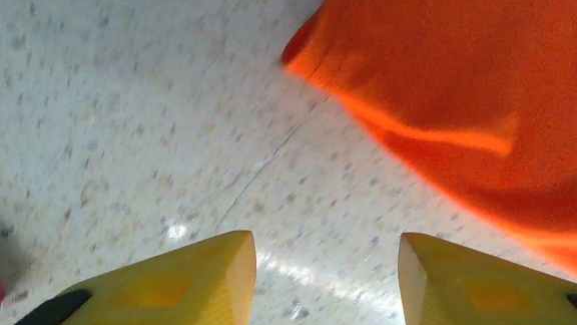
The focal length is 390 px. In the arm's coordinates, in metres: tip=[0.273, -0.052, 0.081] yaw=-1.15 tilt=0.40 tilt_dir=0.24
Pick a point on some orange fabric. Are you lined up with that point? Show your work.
Orange fabric: pixel (475, 30)
Where the gripper would land: (314, 177)
Offset right in the image ~ 0.065 m
Offset up in the image ~ 0.061 m
Image right, in the arm's axes = (cos(yaw), sin(yaw)) = (cos(-1.15), sin(-1.15)) = (0.408, -0.913)
Image up, in the arm's axes = (-sin(yaw), cos(yaw)) = (0.913, 0.408)
Move = offset right * image right + offset up * image up = 0.065 * (0.408, -0.913) + 0.061 * (0.913, 0.408) = (0.082, -0.034) m
Goal = tip + move = (0.273, -0.052) + (0.082, -0.034) = (0.355, -0.086) m
Distance to move = sqrt(0.082**2 + (-0.034)**2) = 0.089 m
Lined up (within 0.02 m)? 0.089 >= 0.02, so no
